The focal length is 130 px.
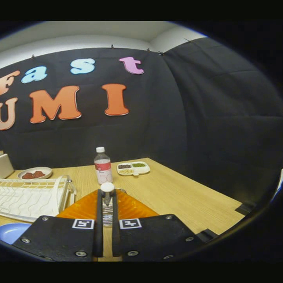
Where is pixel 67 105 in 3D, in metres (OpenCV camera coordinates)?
(-0.418, -0.255, 0.636)

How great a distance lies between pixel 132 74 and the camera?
30.70 inches

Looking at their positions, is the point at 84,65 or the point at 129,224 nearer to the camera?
the point at 129,224

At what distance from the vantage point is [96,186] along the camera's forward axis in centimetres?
44.3

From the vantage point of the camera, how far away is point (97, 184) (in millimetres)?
462

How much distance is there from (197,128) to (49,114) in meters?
0.959

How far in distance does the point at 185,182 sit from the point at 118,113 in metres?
0.568

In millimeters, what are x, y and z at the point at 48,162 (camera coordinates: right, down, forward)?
(-539, 144, 609)

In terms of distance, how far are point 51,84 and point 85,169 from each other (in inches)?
25.75

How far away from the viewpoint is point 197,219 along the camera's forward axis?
24.2 centimetres

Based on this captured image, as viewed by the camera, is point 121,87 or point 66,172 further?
point 121,87

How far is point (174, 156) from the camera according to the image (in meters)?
0.932

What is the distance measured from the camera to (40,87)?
567 mm

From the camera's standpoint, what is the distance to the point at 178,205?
322 mm

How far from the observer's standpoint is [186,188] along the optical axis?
420 millimetres

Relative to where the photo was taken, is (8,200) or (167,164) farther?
(167,164)

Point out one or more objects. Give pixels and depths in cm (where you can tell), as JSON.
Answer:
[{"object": "wooden table", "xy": [182, 196], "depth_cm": 36.8}, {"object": "orange basket", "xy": [80, 210], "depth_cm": 8.3}, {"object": "blue plate", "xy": [11, 231]}, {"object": "water bottle", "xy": [102, 166]}, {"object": "divided snack tray", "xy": [133, 168], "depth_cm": 61.2}, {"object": "spoon", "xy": [106, 188], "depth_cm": 12.1}]

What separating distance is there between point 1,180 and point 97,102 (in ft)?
2.273
